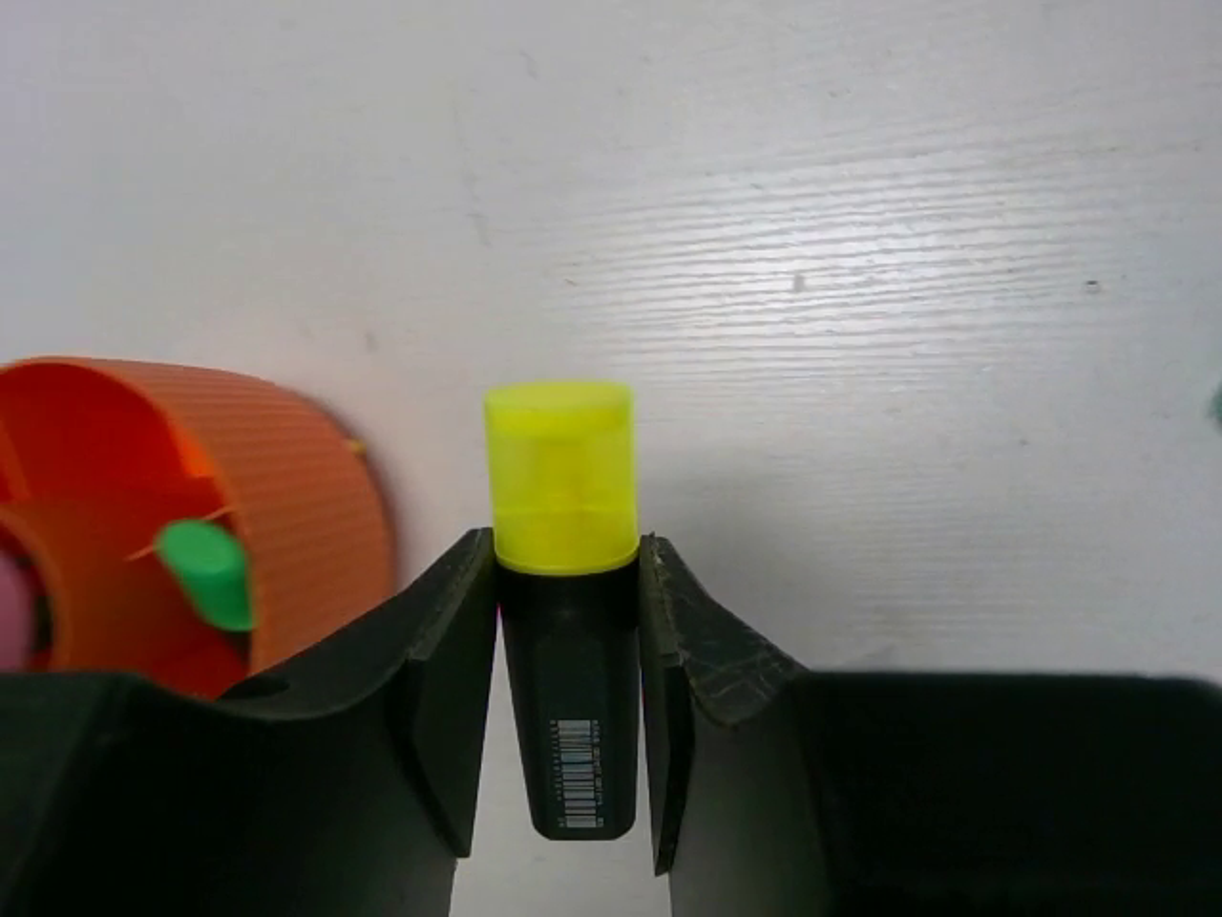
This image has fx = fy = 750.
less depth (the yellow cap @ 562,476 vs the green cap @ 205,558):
The yellow cap
